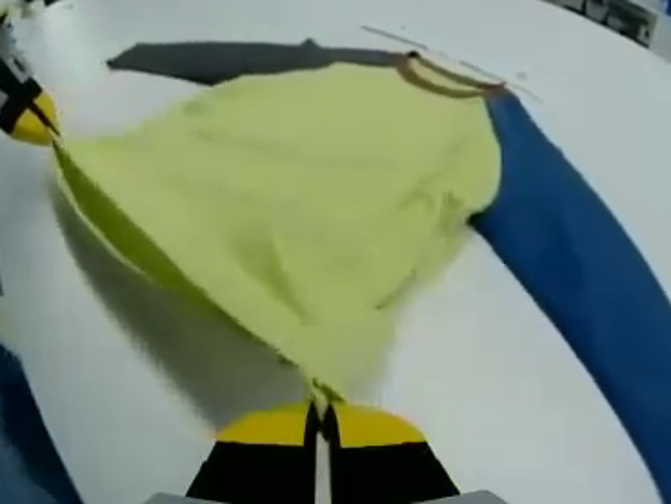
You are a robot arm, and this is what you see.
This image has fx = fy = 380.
I want to know how far the blue sleeve at (593, 308) is from the camera. Don't guess: give "null" if it isn't shown.
around 8.7 inches
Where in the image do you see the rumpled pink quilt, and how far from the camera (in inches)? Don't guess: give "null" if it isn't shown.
null
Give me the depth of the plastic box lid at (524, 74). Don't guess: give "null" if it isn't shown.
null
